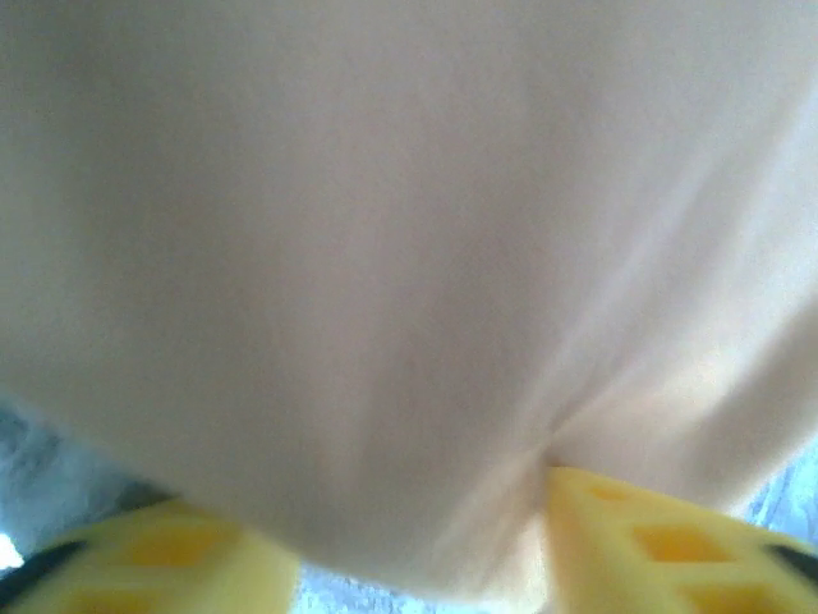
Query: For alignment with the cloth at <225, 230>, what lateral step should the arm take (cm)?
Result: 2.6 cm left.
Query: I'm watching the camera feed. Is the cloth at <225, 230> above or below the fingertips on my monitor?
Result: Above.
